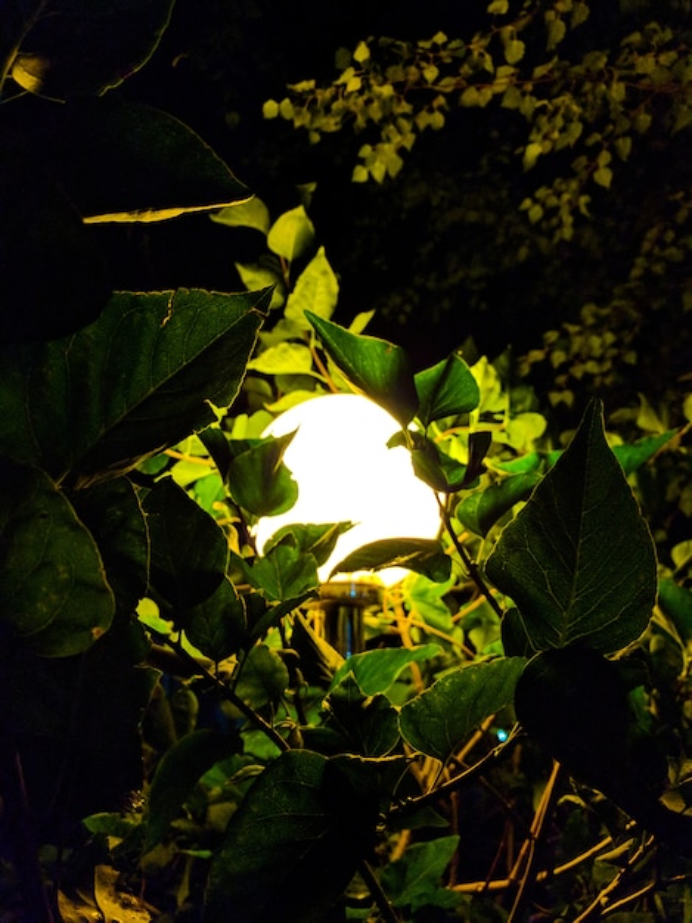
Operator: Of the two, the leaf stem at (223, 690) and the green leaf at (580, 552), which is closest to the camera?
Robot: the green leaf
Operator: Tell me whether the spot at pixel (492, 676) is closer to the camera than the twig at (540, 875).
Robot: yes
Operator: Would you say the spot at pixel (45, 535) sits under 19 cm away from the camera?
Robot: no
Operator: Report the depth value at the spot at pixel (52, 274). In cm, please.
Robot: ~38.8 cm
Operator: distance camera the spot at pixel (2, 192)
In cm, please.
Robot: ~38.5 cm
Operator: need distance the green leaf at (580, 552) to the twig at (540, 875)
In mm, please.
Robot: ~354 mm
